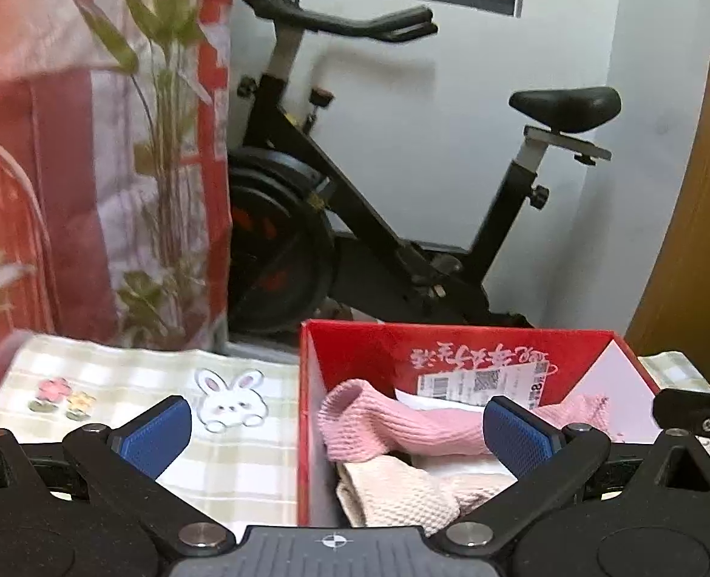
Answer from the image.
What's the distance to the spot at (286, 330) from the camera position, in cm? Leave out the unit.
124.9
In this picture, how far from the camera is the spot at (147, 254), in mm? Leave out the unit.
719
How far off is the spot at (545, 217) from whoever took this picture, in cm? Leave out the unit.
124.6
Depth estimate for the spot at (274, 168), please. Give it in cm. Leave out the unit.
100.7
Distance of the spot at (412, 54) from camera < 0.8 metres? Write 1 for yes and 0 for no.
0
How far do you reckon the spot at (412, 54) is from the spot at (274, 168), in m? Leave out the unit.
0.502
